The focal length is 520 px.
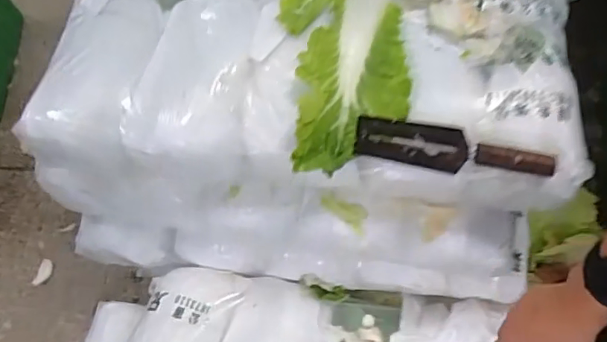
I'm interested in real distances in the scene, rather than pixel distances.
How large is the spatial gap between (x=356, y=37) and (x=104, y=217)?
0.56m

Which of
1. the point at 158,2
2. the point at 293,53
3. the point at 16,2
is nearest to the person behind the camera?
the point at 293,53

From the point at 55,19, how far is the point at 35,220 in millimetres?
519

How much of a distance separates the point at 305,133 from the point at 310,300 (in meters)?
0.40

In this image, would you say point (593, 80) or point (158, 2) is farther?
point (593, 80)

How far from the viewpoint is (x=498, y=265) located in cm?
77.5

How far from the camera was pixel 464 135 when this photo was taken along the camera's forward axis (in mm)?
642

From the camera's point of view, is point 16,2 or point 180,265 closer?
point 180,265

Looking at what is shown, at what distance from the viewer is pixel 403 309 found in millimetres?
986

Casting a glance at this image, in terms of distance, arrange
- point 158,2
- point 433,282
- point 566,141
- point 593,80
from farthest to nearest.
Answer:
point 593,80 > point 433,282 > point 158,2 > point 566,141

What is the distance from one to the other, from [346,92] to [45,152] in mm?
431

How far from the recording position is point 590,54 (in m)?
1.22

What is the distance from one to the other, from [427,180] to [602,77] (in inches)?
32.73

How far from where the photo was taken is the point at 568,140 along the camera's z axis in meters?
0.64

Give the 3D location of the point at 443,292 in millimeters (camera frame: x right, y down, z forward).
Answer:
(258, 221, 952)

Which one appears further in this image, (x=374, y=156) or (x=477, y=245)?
(x=477, y=245)

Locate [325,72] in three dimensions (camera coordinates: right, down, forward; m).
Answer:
(0.031, -0.133, 0.697)

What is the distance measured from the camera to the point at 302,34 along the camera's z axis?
0.72m

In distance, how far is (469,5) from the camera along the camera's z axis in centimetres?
69.2

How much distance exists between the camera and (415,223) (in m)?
0.77

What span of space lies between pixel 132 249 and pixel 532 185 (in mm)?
699

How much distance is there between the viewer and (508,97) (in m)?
0.66

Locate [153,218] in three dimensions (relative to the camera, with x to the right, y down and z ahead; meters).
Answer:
(-0.249, 0.079, 0.915)
